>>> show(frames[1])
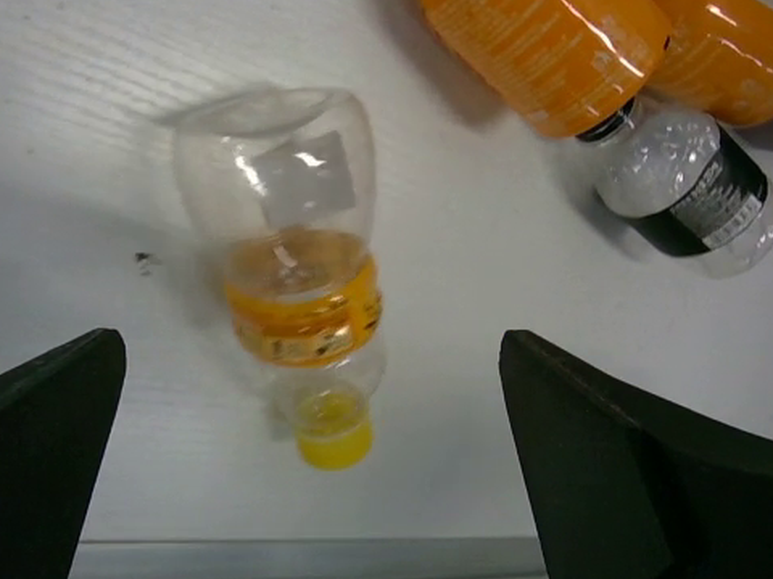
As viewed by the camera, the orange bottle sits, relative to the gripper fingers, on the right.
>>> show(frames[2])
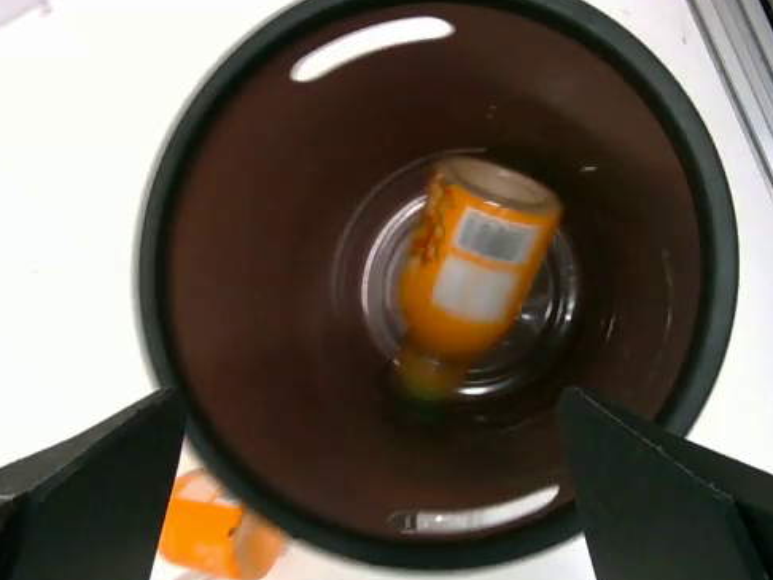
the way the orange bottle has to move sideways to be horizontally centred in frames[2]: right.
